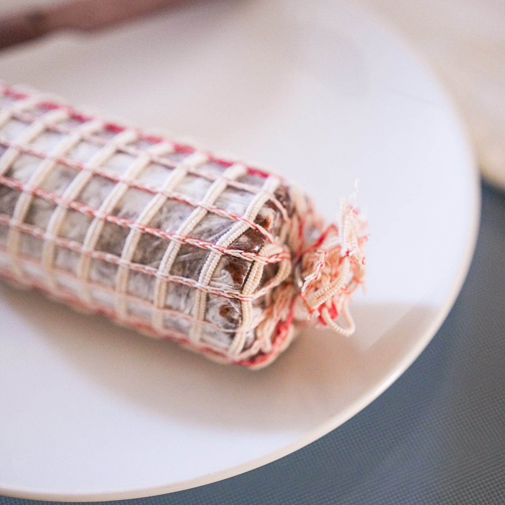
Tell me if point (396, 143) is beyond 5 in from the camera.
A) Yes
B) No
A)

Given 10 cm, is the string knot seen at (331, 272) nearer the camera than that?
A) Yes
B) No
B)

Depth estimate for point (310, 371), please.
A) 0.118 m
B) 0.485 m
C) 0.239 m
C)

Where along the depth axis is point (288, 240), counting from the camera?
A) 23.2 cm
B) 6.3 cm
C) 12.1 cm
A)

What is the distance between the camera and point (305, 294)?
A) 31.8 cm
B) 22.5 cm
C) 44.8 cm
B)

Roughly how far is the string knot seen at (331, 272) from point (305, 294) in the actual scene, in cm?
1.0 cm.

